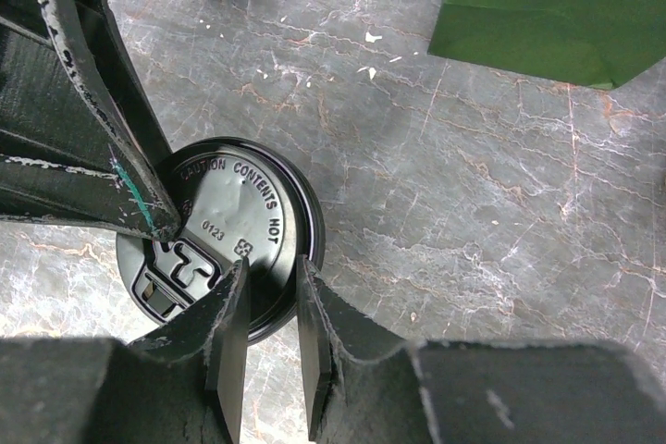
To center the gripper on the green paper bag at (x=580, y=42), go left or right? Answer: Right.
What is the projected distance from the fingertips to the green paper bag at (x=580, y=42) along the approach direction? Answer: 4.7 inches.
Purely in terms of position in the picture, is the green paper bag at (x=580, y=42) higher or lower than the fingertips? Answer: Higher.
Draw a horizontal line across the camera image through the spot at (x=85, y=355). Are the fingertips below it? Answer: No.
